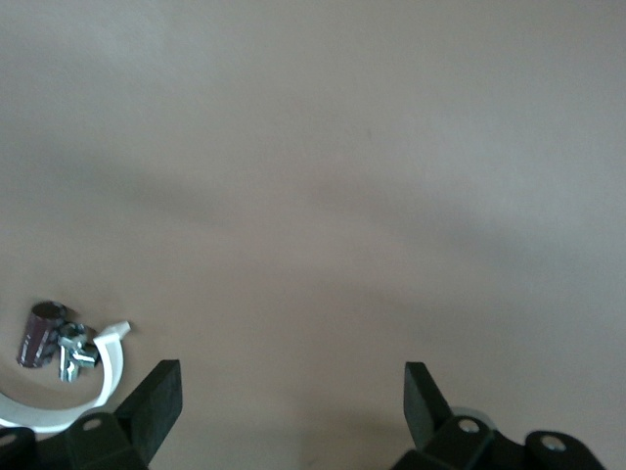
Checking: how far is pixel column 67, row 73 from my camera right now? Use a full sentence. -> The camera sees pixel column 67, row 73 at a depth of 32.1 centimetres.
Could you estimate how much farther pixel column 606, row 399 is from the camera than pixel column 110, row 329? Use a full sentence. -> The depth offset of pixel column 606, row 399 relative to pixel column 110, row 329 is 6.7 centimetres.
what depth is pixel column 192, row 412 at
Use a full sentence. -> In this image, the depth of pixel column 192, row 412 is roughly 42.3 centimetres.
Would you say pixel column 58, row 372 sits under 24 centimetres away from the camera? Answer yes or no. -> no
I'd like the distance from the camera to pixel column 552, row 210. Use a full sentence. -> Pixel column 552, row 210 lies at roughly 37.5 centimetres from the camera.
